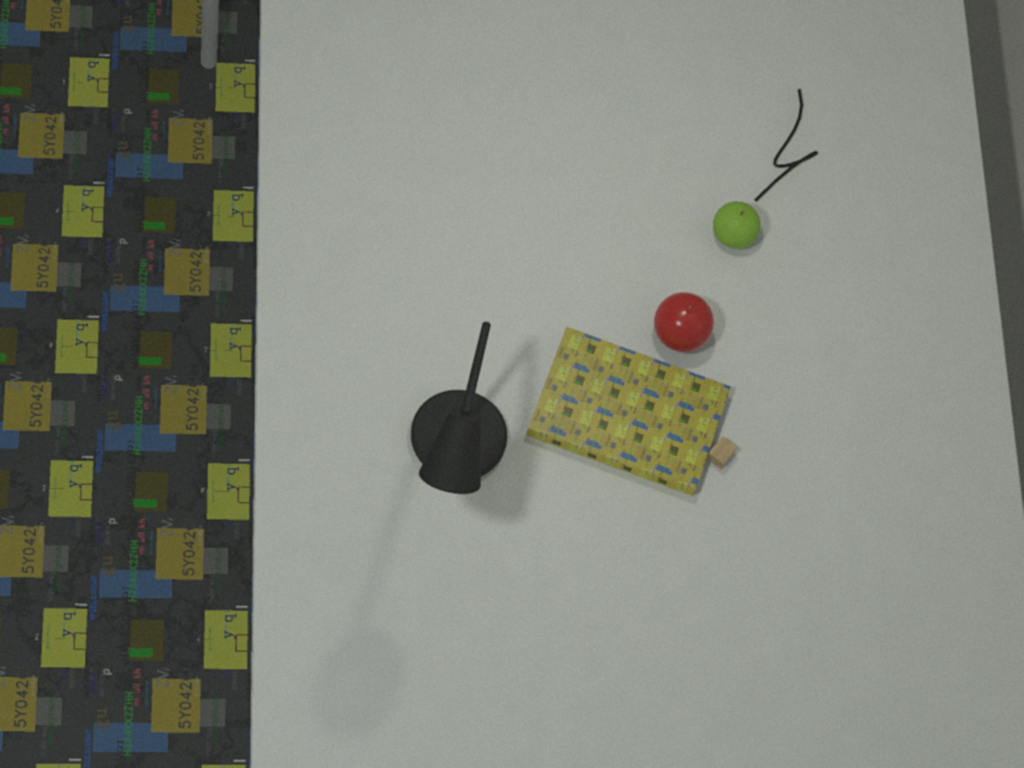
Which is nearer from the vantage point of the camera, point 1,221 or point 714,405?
point 714,405

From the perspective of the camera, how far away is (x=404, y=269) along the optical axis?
362.7 centimetres

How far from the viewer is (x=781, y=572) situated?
3.51 m

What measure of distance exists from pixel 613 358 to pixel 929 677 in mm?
604

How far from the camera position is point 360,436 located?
3515mm

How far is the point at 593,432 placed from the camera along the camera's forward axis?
11.588ft

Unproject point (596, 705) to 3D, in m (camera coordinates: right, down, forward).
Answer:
(0.110, 0.418, 3.398)

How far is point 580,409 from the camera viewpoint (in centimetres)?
354.4

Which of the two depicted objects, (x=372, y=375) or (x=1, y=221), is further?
(x=1, y=221)

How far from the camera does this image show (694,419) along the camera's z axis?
3558 millimetres

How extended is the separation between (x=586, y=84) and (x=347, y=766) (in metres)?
1.08

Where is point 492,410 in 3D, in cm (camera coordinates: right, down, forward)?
(-2.6, 3.6, 353.5)

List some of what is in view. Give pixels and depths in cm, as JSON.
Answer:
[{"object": "block", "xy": [721, 452], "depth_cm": 354.7}]

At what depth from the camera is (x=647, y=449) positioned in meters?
3.53

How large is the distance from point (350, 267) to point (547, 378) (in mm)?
318

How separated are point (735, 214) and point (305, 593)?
0.81 metres

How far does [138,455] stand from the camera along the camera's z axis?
4.33 m
